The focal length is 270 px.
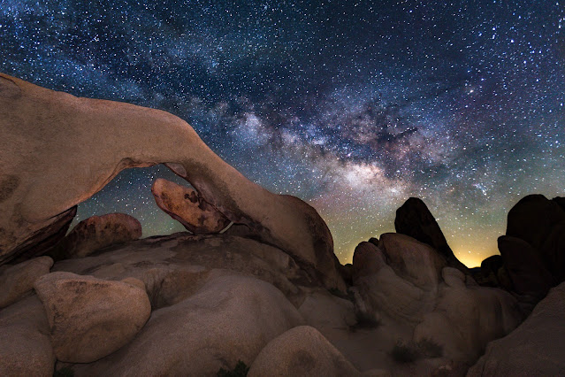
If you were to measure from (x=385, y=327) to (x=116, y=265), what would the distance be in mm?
9085

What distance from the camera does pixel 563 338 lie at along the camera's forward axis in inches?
209

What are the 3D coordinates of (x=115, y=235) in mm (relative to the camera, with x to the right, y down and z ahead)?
(-6919, 1959, 11352)

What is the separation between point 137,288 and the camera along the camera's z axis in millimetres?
6578

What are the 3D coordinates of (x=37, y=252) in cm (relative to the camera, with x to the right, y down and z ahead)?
(-792, 207, 887)

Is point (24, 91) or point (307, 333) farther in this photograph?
point (24, 91)

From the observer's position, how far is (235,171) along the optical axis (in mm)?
10891

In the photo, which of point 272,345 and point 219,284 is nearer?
point 272,345

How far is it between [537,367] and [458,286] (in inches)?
212

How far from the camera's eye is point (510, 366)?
5.19m

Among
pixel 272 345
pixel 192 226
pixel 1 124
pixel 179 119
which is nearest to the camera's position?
pixel 272 345

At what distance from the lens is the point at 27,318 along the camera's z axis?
228 inches

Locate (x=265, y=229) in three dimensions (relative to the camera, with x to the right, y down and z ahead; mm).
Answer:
(-689, 1686, 11242)

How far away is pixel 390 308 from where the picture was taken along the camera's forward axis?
33.4ft

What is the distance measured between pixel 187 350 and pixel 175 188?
8301 millimetres

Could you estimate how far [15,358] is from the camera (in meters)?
4.58

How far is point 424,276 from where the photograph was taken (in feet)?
34.9

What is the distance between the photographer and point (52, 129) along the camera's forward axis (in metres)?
7.06

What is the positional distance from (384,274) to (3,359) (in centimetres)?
1107

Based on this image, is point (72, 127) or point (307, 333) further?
point (72, 127)

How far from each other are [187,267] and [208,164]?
366 cm

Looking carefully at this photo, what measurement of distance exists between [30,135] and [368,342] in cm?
1091

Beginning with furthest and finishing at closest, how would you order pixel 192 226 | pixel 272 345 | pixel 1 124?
pixel 192 226 > pixel 1 124 > pixel 272 345
